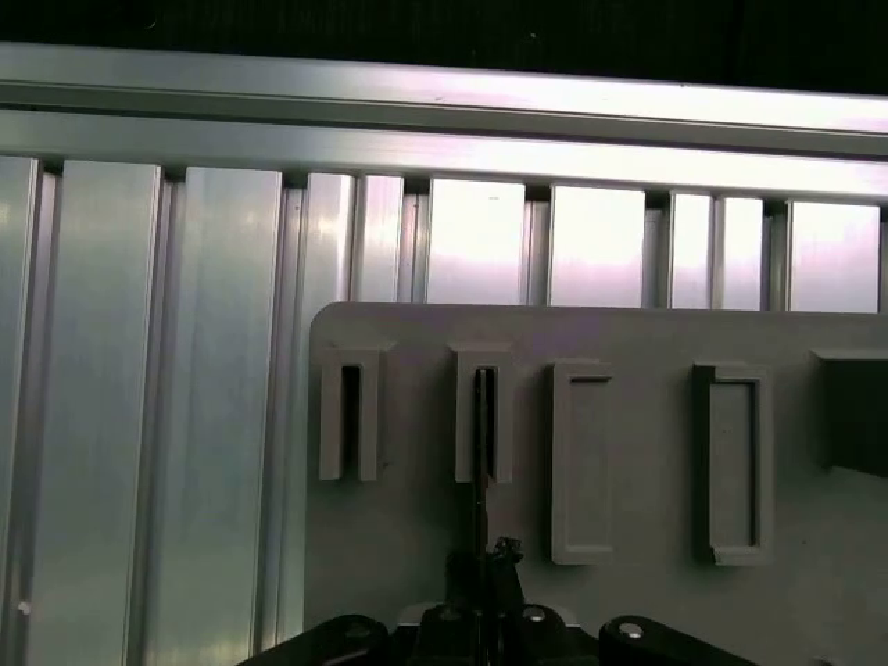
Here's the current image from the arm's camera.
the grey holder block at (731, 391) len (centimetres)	5.9
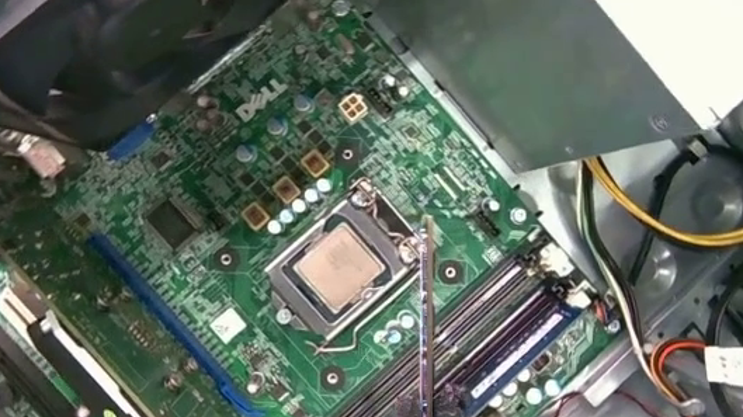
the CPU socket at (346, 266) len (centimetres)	6.7
